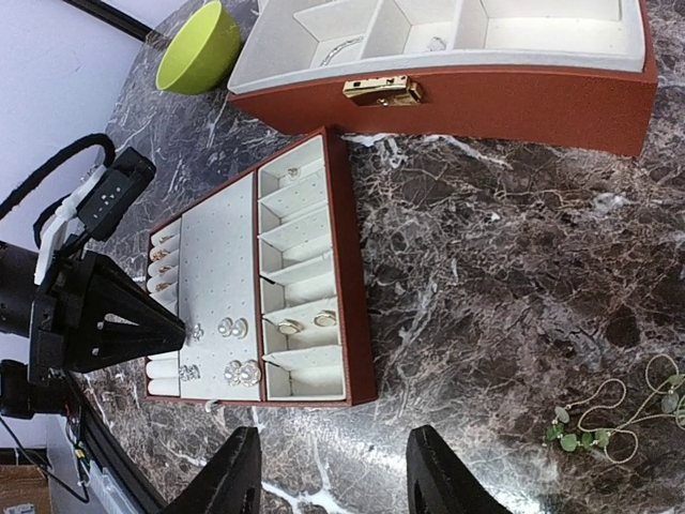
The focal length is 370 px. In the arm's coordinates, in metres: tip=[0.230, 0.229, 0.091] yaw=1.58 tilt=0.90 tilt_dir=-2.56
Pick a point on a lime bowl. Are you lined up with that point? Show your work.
Lime bowl: pixel (200, 56)
Where the gripper would land if lowered straight down: (436, 406)
Gap right in the picture ≈ -0.172 m
Gap up in the picture ≈ 0.286 m
Picture right, in the arm's axes = (cos(yaw), sin(yaw)) = (cos(1.58), sin(1.58)) = (-0.009, 1.000)
Picture up, in the arm's axes = (-sin(yaw), cos(yaw)) = (-1.000, -0.009)
Move = gap right × picture right + gap up × picture up = -0.172 × (-0.009, 1.000) + 0.286 × (-1.000, -0.009) = (-0.284, -0.175) m
Target = tip + move = (0.230, 0.229) + (-0.284, -0.175) = (-0.054, 0.054) m
Length of the move = √((-0.284)² + (-0.175)²) = 0.334 m
Lined up (within 0.02 m)? 0.334 ≥ 0.02, so no
